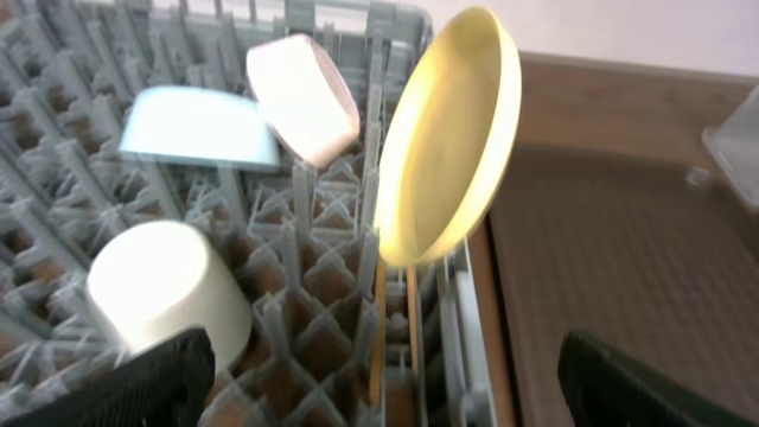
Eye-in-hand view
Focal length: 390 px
- Looking at the gripper, is the plate at column 451, row 136 off to its left or its right?
- Should be right.
- Along the tool's pointing axis, how far past the tip is the plate at column 451, row 136?
- 0.220 metres forward.
